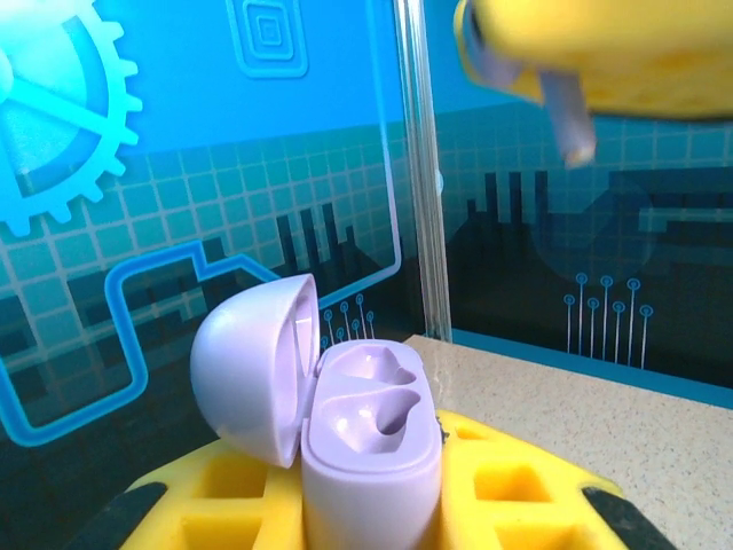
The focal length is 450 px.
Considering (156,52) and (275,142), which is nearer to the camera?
(156,52)

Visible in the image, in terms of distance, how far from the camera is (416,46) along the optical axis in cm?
74.1

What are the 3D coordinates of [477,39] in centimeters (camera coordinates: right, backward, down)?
(1.8, -7.3, -3.8)

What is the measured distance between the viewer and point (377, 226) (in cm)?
77.0

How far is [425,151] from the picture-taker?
2.607 ft

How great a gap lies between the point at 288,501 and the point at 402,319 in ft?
2.594

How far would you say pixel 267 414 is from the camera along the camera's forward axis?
6.0 cm

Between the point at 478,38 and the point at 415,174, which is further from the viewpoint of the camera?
the point at 415,174

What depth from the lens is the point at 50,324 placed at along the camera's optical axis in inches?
17.11

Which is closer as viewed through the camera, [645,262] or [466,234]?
[645,262]

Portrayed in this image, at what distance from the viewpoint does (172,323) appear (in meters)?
0.525

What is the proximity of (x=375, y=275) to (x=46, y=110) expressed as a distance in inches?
19.92

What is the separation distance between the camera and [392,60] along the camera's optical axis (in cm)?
75.0

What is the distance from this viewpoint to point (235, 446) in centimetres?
6.8

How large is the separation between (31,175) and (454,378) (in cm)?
60.3

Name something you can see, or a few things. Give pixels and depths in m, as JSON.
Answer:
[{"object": "bud", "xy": [568, 112], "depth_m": 0.073}, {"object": "case", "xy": [344, 418], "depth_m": 0.071}]

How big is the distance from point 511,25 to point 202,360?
66mm

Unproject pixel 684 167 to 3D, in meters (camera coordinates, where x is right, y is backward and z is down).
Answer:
(0.408, -0.567, -0.137)
